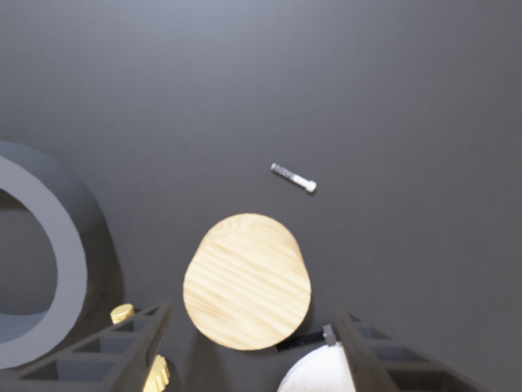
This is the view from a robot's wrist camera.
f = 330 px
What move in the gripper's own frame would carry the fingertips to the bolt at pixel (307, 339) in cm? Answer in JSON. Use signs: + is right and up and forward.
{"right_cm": 2.6, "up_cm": -3.3, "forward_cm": 2.9}

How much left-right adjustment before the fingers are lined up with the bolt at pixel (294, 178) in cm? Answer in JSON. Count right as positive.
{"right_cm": 1.9}

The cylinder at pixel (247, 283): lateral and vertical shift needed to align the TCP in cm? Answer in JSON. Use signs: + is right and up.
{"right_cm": -0.3, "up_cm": 0.8}

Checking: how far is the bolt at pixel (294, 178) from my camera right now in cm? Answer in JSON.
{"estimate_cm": 15.1}

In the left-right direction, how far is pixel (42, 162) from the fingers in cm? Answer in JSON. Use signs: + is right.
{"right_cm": -9.1}

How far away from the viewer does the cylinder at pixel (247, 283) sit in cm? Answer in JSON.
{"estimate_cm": 13.5}

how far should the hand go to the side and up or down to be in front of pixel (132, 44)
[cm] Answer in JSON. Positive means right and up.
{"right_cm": -5.2, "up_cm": 10.5}

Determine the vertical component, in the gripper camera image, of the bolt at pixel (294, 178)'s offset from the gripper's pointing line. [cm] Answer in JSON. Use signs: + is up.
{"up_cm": 4.7}

